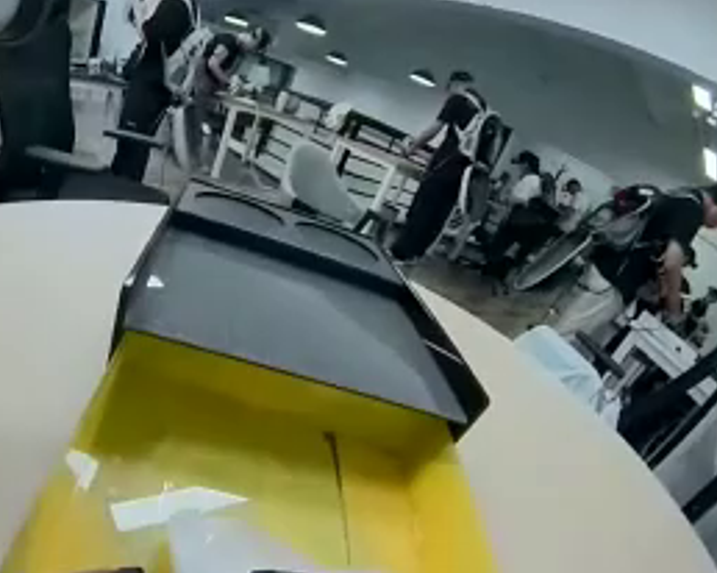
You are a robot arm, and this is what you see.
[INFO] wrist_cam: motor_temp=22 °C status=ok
Q1. What is the depth value of the spot at pixel 415,221 (cm)?
A1. approx. 354.0 cm

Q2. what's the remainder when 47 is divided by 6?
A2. The remainder is 5.

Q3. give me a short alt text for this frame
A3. A yellow and black container on a pale rounded table, with people working at benches behind it.

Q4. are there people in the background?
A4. Yes, several people

Q5. The tray at 259,438 — depth (cm)?
A5. approx. 22.6 cm

Q6. What's the depth of the spot at pixel 6,504 in this frame (cm)?
A6. approx. 12.2 cm

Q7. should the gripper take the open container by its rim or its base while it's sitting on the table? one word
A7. Rim

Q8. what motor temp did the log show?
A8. 22 °C

Q9. Estimate how far from the lens the spot at pixel 582,460 is. Measure in cm.
A9. approx. 44.3 cm

